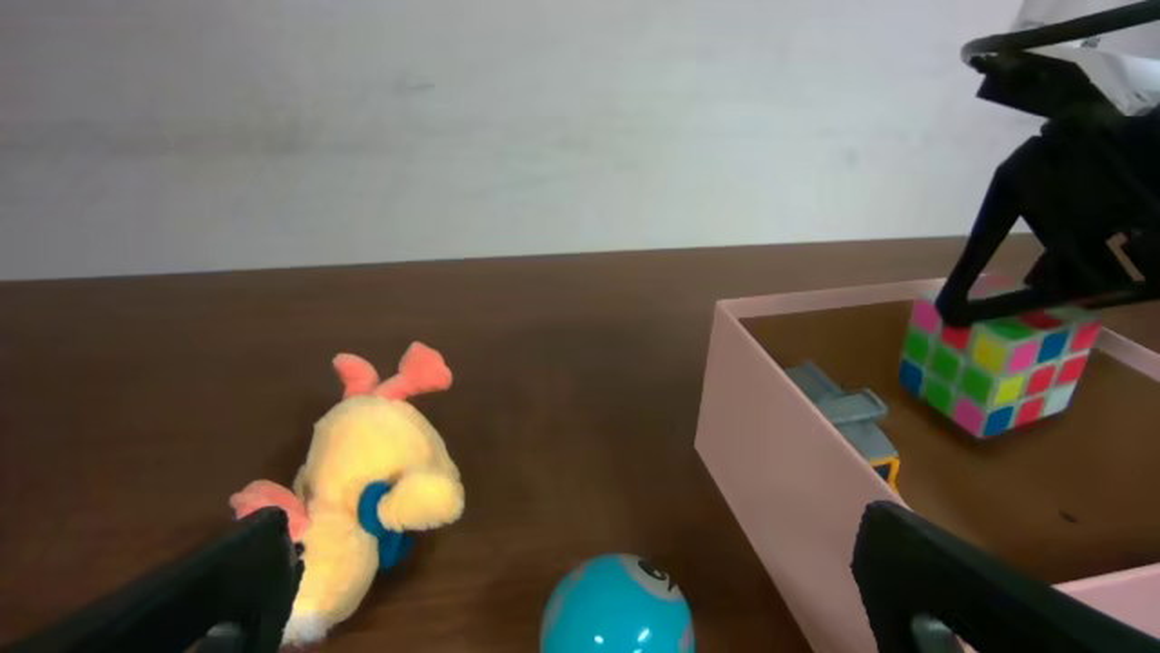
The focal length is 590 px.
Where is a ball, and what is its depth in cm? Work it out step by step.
Pixel: (618, 608)
Opposite edges: (548, 604), (686, 604)
Size in pixels = 686 - 548 = 138 px
True size: about 5.1 cm
Depth = focal length * true size / size in pixels = 590 * 5.1 / 138 = 21.8 cm
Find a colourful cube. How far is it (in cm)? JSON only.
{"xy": [997, 370], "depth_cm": 27.7}
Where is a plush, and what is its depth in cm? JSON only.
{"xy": [376, 490], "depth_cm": 26.5}
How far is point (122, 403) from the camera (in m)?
0.40
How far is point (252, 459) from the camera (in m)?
0.35
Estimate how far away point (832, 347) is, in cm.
34.6
